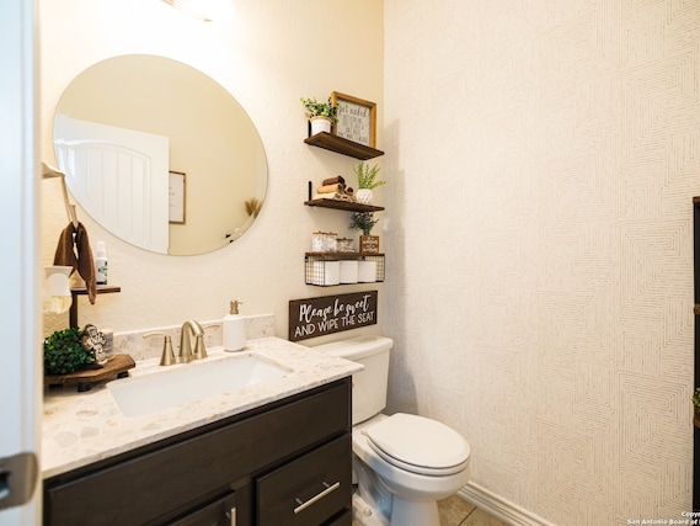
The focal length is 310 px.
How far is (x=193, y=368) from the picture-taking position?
3.40ft

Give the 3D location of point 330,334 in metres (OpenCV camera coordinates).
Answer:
(-0.11, 0.38, 1.65)

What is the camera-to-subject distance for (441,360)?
1.69 metres

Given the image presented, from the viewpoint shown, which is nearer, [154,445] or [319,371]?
[154,445]

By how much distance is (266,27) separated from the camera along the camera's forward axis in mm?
1404

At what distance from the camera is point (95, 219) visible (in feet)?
3.27

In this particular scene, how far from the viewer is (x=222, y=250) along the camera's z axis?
128cm

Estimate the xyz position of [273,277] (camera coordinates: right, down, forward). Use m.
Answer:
(-0.36, 0.07, 1.44)

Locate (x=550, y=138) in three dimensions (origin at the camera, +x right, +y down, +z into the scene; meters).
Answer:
(0.84, -0.52, 1.33)

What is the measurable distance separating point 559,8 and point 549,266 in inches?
41.7

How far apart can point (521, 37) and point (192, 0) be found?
54.0 inches

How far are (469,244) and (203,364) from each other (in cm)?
129

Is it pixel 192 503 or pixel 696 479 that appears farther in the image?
pixel 696 479

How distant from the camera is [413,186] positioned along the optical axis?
181 cm

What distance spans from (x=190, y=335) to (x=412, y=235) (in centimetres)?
125

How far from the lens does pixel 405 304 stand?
1.86 metres

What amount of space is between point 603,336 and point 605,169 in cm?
63

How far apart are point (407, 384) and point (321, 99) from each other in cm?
166

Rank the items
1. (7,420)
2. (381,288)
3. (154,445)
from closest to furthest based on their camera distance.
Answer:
(7,420), (154,445), (381,288)

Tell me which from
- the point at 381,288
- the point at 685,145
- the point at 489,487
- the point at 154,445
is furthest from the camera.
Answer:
the point at 381,288

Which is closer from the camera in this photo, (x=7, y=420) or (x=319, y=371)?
(x=7, y=420)

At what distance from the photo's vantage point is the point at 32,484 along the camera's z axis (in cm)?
35

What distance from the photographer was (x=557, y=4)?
1.31m
